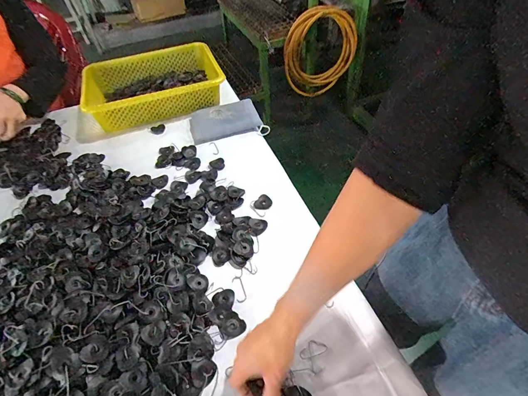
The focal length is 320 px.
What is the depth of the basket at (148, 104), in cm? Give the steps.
Endpoints: (79, 105), (225, 75)
Real size ≈ 41.6 cm
Size in the image = sqrt((225 - 79)^2 + (105 - 75)^2) = 149 px
Distance from the camera = focal length * real size / size in the image = 320 * 41.6 / 149 = 89.3 cm
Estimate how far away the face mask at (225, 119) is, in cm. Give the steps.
Endpoints: (190, 129), (258, 114)
Real size ≈ 17.7 cm
Size in the image = sqrt((258 - 190)^2 + (129 - 114)^2) = 70 px
Distance from the camera = focal length * real size / size in the image = 320 * 17.7 / 70 = 80.9 cm
